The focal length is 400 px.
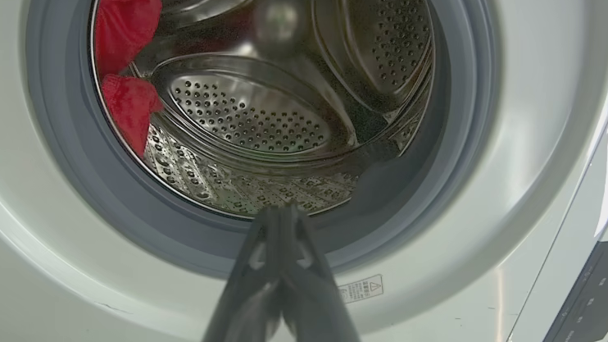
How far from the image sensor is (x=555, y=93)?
29.8 centimetres

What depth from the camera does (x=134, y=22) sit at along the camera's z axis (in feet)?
1.48

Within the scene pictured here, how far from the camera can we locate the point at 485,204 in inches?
13.62

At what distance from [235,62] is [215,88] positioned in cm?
5.9

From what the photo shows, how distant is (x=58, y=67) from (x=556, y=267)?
445mm

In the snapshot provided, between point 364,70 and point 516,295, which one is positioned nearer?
point 516,295

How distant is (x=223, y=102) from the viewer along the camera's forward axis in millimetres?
723

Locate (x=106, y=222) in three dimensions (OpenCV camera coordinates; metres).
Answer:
(-0.183, 0.048, 0.368)

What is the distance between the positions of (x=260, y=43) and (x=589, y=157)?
1.630 feet

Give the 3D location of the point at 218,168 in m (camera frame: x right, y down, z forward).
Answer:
(-0.155, -0.003, 0.729)

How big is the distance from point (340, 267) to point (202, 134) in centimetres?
45.4

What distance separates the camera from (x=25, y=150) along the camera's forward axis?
33.0 centimetres

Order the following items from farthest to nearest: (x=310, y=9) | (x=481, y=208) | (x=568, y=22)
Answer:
(x=310, y=9)
(x=481, y=208)
(x=568, y=22)

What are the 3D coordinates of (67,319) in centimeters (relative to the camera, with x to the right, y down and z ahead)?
(-24.5, 15.4, 40.2)

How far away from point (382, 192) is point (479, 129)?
0.11m

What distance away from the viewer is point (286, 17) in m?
0.65

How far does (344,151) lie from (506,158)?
456 millimetres

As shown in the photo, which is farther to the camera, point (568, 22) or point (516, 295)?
point (516, 295)

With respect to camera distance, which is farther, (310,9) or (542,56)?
(310,9)

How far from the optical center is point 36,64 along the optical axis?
294mm

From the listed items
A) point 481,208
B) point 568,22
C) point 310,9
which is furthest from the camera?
point 310,9

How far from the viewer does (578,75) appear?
0.29m

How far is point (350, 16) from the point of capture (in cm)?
63.4
